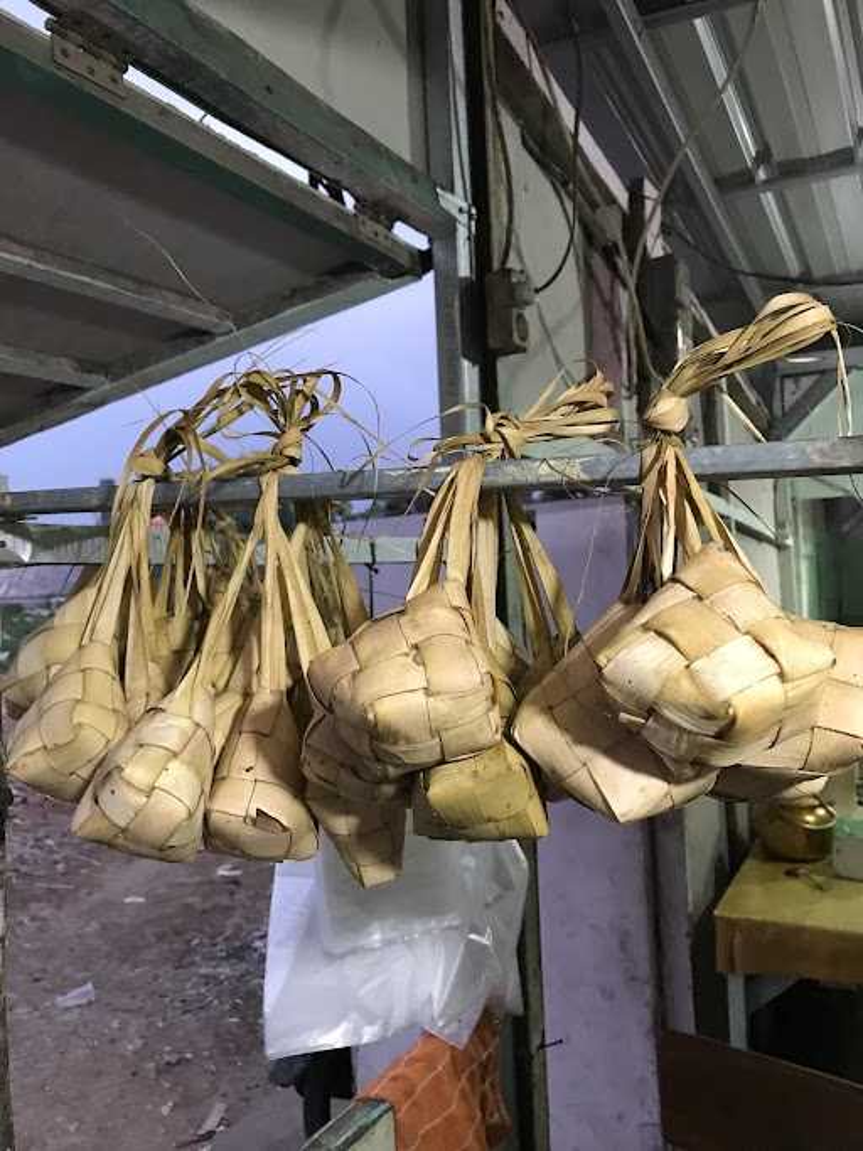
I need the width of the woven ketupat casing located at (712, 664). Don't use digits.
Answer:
eleven centimetres
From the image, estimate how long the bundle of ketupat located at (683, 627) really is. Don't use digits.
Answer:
twenty-seven centimetres
